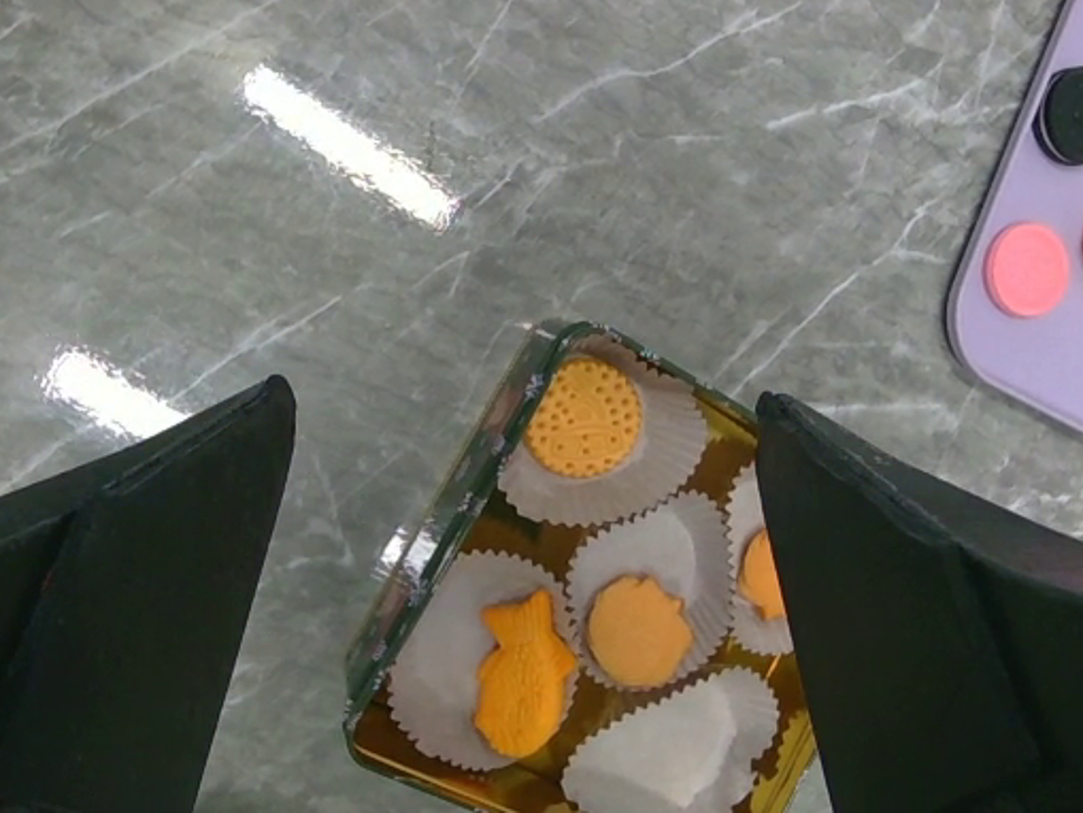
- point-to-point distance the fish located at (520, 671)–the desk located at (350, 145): 0.212 m
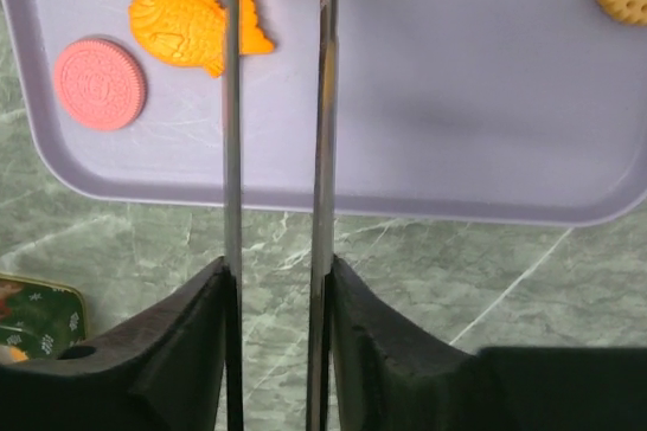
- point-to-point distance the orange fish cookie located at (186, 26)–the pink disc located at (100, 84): 0.058 m
